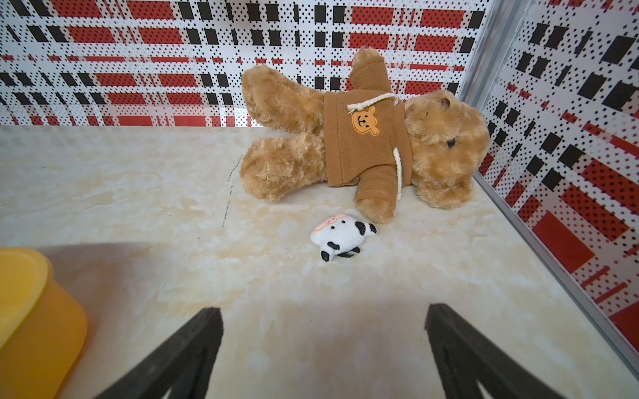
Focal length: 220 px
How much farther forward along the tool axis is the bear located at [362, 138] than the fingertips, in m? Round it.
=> 0.21 m.
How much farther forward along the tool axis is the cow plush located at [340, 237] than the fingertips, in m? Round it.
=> 0.13 m.
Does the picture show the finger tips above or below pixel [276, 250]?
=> Below.
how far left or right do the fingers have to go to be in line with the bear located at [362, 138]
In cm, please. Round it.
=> 5 cm to the right.
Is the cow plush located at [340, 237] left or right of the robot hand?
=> Right.
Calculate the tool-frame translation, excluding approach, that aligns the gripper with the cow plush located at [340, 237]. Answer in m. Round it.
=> 0.02 m to the right; 0.05 m down.
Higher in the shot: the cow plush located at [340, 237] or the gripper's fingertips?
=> The cow plush located at [340, 237].
